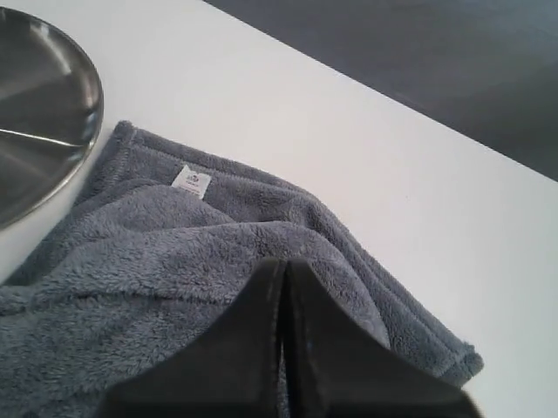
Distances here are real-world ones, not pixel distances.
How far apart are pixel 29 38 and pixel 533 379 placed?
0.54 meters

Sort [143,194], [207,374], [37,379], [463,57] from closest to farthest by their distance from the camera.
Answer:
[207,374], [37,379], [143,194], [463,57]

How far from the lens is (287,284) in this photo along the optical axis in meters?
0.10

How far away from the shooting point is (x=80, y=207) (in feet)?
1.01

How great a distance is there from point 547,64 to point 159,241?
0.90 meters

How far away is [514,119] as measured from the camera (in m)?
0.97

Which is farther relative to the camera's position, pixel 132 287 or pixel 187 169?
pixel 187 169

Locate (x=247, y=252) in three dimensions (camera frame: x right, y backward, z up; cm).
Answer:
(-1.9, -27.1, -3.9)

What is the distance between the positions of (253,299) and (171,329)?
14.8 centimetres

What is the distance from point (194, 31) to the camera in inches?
18.93

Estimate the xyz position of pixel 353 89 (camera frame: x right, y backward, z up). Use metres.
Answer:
(0.088, -0.497, 0.118)

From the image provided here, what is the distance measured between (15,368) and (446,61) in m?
0.96

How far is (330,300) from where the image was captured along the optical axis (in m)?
0.09

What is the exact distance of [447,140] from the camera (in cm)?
49.0

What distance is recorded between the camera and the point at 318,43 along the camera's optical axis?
104.6 cm

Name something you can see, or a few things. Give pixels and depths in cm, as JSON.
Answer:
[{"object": "small white label", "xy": [190, 182], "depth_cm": 37.6}]

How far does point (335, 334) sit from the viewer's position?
77 millimetres

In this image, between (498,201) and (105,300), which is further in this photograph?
(498,201)
